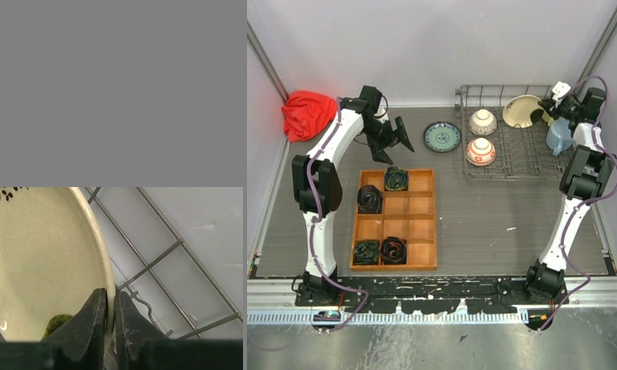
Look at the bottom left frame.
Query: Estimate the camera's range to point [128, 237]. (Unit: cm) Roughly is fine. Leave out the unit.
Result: 31
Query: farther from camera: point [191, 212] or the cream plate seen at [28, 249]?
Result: point [191, 212]
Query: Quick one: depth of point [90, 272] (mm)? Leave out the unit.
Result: 161
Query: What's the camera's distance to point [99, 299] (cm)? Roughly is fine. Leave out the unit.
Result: 13
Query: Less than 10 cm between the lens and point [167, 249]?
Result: no
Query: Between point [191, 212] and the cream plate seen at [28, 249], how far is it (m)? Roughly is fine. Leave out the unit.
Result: 0.14
